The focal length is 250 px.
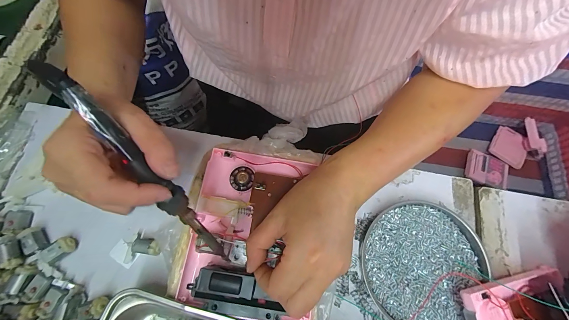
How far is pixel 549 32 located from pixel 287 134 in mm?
243

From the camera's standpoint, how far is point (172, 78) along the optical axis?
697 mm

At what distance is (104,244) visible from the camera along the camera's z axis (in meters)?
0.289

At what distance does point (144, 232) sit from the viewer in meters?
0.294

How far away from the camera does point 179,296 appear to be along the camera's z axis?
24.1cm

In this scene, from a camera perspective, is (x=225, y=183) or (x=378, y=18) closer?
(x=378, y=18)

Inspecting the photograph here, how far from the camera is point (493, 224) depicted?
11.86 inches

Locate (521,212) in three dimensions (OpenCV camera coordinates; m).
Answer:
(0.289, 0.064, 0.307)

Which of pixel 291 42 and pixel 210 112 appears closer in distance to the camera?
pixel 291 42

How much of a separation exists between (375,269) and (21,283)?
37.2 cm

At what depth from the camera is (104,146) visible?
0.182m

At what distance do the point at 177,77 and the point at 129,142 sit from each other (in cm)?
60.0

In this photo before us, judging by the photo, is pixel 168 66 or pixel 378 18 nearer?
pixel 378 18

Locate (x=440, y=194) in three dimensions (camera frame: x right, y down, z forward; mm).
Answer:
(200, 45, 322)

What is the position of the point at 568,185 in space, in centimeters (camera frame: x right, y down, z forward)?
(107.2, 9.8, 94.8)

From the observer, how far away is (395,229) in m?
0.294

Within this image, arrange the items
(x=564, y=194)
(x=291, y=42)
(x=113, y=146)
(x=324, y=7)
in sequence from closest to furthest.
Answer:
(x=113, y=146) → (x=324, y=7) → (x=291, y=42) → (x=564, y=194)

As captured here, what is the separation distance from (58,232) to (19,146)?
0.127 metres

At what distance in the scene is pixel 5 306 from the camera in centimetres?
24.8

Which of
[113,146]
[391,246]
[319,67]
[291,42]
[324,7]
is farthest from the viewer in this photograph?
[391,246]

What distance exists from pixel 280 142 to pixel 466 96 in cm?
20.0

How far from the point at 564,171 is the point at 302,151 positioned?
1.262 m

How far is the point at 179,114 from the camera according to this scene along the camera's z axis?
86.3 cm
